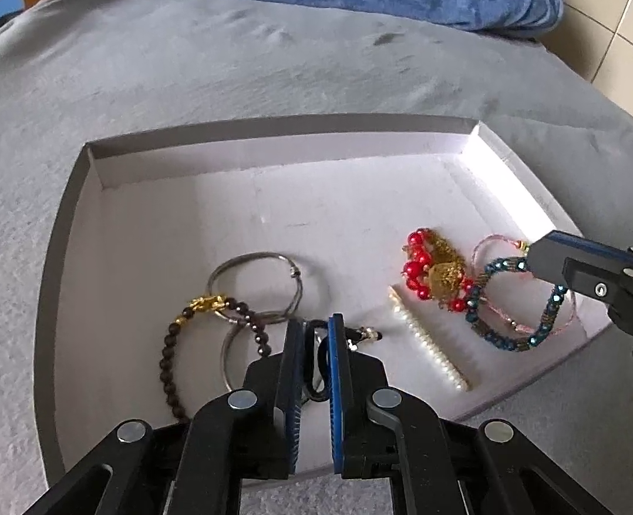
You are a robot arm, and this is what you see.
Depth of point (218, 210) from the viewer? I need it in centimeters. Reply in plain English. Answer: The camera sees point (218, 210) at a depth of 20.5 cm.
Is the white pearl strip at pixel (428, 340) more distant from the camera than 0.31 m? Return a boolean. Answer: false
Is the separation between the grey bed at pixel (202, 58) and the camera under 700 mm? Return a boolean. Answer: true
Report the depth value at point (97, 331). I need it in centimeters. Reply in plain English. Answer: From the lens, point (97, 331) is about 14.5 cm away.
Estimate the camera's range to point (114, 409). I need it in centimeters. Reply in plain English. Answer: The z-distance from the camera to point (114, 409) is 12.6 cm.
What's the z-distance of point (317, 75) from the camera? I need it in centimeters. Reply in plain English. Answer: The estimated depth of point (317, 75) from the camera is 34.6 cm.
